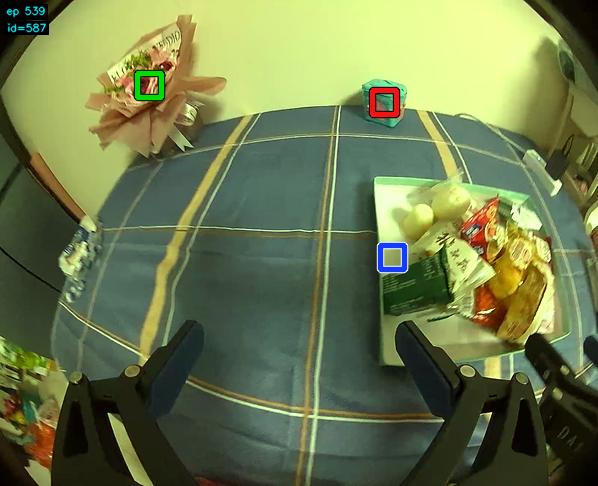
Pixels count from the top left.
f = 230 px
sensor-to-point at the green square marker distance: 0.275 m
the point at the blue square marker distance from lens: 0.249 m
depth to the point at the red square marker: 0.341 m
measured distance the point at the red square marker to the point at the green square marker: 0.453 m
